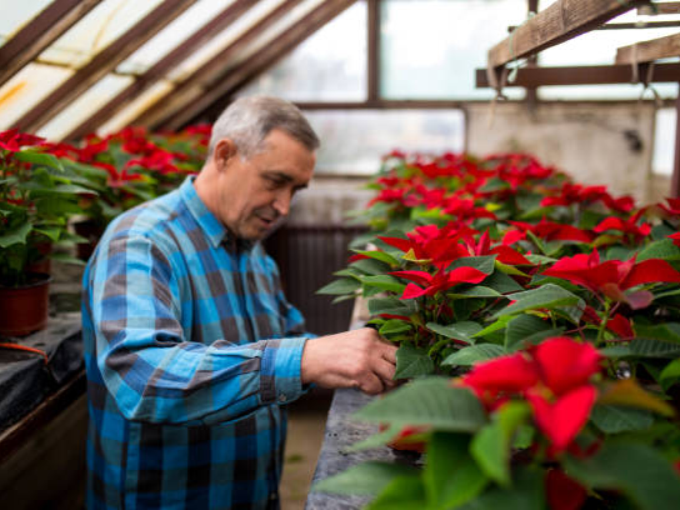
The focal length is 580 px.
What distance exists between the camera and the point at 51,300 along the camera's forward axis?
5.41ft

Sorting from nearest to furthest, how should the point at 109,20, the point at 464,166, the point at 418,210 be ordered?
the point at 418,210 → the point at 109,20 → the point at 464,166

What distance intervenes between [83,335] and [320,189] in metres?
3.54

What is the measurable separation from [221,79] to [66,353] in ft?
11.3

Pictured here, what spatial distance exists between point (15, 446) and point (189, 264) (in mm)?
488

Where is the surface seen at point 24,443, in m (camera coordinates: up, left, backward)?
(-0.39, 0.65, -1.18)

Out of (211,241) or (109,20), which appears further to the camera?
(109,20)

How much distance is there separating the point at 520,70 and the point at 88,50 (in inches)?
69.4

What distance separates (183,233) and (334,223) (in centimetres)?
330

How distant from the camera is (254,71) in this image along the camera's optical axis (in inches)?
181

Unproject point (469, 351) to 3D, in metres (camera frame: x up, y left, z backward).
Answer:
(-0.11, -0.15, -0.66)

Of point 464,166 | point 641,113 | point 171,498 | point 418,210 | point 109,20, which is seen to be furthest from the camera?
point 641,113

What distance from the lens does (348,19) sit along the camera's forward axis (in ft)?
14.8

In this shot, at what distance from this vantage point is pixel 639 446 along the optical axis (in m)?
0.41

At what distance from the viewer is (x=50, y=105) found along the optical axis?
240cm

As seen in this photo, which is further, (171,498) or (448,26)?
(448,26)

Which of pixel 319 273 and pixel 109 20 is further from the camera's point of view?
pixel 319 273

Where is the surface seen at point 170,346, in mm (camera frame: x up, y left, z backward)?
(-147, 270, -921)

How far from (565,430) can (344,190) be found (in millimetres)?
4424

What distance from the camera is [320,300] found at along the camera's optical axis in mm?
4580

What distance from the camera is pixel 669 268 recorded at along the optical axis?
619mm

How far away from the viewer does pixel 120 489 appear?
3.93 ft

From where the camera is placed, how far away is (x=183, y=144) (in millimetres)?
2965
